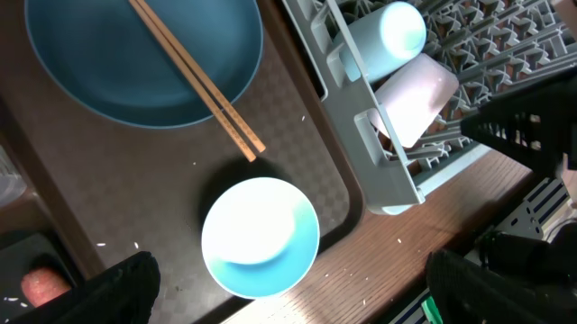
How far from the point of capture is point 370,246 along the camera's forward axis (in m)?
0.39

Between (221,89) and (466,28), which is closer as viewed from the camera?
(221,89)

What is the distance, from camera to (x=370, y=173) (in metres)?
0.36

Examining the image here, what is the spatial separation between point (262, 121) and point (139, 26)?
16.6 cm

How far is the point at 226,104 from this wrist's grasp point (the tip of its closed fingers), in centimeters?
21.2

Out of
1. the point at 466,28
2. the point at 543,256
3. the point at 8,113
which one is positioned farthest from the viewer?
the point at 466,28

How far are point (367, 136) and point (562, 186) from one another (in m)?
0.41

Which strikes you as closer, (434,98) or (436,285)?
(436,285)

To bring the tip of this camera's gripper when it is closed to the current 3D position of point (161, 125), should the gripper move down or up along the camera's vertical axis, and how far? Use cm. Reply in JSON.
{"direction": "up", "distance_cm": 6.9}

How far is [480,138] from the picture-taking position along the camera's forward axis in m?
0.25

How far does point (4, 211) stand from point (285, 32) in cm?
34.2

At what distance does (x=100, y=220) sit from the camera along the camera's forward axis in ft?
0.95

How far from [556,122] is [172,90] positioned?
1.100ft

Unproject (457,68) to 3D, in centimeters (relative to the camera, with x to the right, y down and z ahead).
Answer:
(25.2, -14.2, 43.8)

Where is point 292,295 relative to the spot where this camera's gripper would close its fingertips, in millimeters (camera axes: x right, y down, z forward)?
(4, 126, 256)

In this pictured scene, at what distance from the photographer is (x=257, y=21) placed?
304mm

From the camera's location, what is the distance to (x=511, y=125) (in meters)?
0.23

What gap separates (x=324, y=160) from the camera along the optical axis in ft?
1.22

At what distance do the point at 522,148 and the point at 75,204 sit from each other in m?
0.40

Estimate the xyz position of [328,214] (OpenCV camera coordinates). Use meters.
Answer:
(0.048, 0.065, 0.369)

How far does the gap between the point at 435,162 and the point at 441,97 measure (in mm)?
137

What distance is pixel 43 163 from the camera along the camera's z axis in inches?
10.92

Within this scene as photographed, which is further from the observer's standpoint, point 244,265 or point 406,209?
point 406,209

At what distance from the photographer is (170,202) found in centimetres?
31.2

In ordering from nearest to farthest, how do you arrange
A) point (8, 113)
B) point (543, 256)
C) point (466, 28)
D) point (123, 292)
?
point (123, 292)
point (8, 113)
point (543, 256)
point (466, 28)

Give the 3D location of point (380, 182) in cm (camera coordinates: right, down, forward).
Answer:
(10.8, 2.3, 34.9)

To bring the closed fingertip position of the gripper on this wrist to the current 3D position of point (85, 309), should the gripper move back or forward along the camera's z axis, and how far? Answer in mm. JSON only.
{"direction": "back", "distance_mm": 31}
